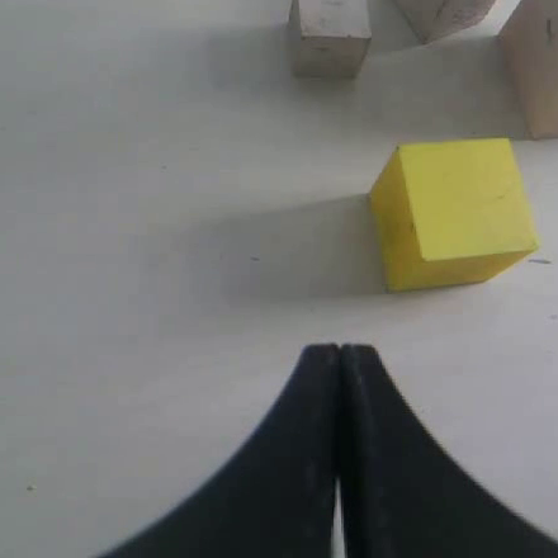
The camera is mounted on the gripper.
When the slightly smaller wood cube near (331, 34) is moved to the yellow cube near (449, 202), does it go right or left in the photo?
right

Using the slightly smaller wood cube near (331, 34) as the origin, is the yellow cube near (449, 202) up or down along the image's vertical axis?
down

